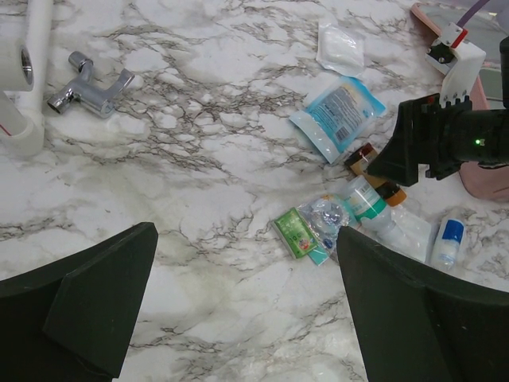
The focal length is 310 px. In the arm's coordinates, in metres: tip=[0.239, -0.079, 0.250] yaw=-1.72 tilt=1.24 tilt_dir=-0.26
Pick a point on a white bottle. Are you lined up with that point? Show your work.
White bottle: pixel (446, 248)
Where the gripper would land if it went straight down: (188, 278)
Error right in the image ≈ 0.374 m
Error up in the image ≈ 0.049 m
Image right, in the arm's axes = (cos(yaw), sin(yaw)) = (cos(-1.72), sin(-1.72)) = (-0.149, -0.989)
Image up, in the arm's axes = (-sin(yaw), cos(yaw)) = (0.989, -0.149)
Move = error right * image right + error up * image up = 0.374 * (-0.149, -0.989) + 0.049 * (0.989, -0.149) = (-0.007, -0.377) m
Target = tip + move = (0.239, -0.079) + (-0.007, -0.377) = (0.232, -0.456) m
Distance to move = sqrt((-0.007)^2 + (-0.377)^2) = 0.377 m
Lined up (within 0.02 m)? 0.377 >= 0.02, so no
